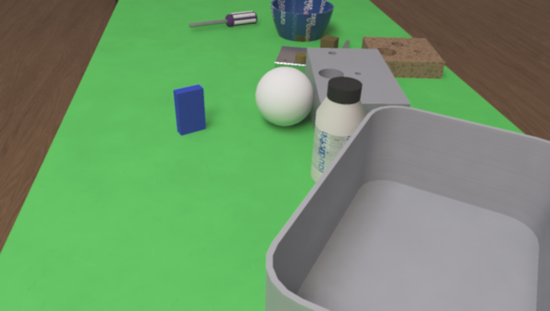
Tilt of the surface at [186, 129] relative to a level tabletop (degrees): 90 degrees
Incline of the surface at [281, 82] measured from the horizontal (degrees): 37 degrees
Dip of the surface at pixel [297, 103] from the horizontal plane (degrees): 79 degrees
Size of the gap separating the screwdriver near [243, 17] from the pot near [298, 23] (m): 0.039 m
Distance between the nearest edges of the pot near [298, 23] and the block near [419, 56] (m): 0.071 m
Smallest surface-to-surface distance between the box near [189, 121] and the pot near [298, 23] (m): 0.299 m
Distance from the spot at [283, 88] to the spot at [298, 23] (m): 0.291 m
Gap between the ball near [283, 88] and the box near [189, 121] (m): 0.058 m
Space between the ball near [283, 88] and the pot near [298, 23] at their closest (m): 0.231 m
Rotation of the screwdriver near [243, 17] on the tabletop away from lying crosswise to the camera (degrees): 27 degrees
